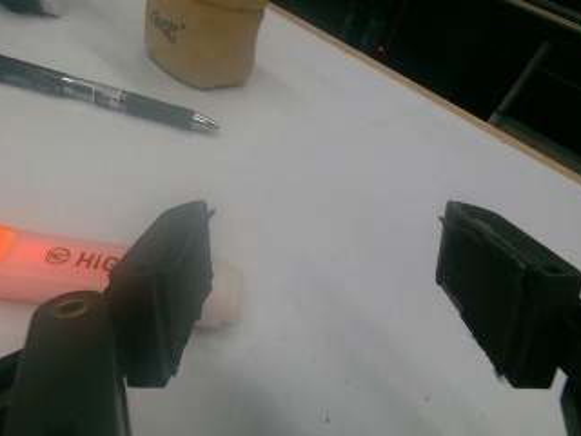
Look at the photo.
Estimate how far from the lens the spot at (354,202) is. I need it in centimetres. 22.9 centimetres
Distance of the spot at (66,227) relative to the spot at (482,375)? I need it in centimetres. 17.8 centimetres
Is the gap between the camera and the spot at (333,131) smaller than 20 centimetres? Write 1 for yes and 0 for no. 0
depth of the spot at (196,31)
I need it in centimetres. 25.4 centimetres
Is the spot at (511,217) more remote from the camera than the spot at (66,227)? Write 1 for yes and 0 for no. 1
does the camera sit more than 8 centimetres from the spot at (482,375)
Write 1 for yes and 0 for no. 1
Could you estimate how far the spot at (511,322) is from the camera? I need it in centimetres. 7.3 centimetres
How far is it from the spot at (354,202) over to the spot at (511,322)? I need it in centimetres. 15.8 centimetres
